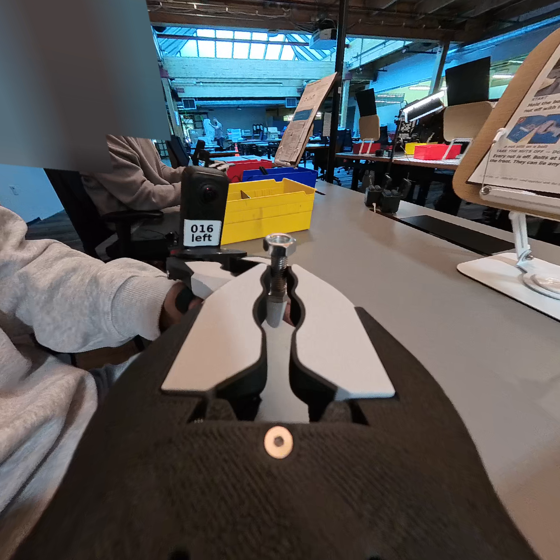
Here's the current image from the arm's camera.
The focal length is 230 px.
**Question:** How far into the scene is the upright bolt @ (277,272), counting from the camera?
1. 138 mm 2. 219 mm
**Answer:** 1.

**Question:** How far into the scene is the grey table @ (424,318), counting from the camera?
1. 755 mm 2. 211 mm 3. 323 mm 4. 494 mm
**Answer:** 3.

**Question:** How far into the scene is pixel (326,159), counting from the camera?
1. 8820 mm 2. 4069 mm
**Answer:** 2.

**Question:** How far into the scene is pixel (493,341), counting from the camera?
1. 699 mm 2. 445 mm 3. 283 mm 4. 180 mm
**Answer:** 3.

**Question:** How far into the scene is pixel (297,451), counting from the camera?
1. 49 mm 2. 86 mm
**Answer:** 1.

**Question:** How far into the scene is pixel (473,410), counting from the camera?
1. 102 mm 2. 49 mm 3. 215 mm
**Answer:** 3.

